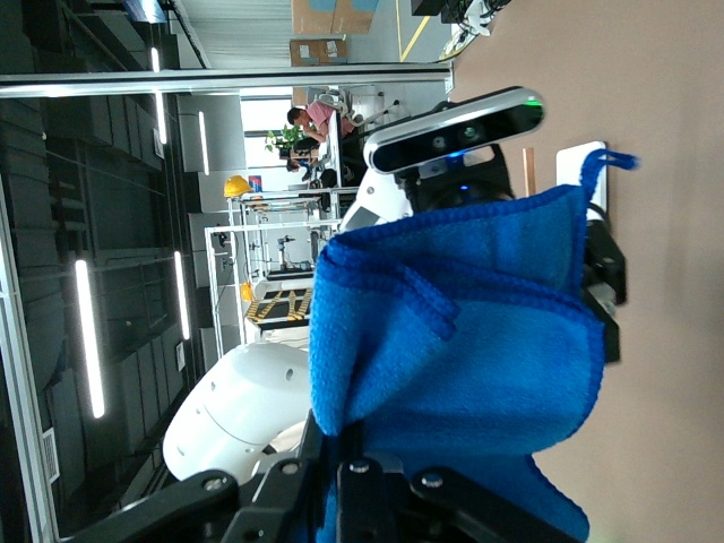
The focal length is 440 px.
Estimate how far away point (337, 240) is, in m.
0.139
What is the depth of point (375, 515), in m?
0.090
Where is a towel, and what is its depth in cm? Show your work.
Position in the image: (456, 339)
Edge pixels: (312, 309), (603, 347)
Apparent size = √((603 − 312)² + (347 − 309)²) = 293 px
True size ≈ 10.0 cm
Depth = focal length × true size ÷ apparent size = 440 × 10.0 ÷ 293 = 15.0 cm
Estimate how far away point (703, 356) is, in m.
0.508
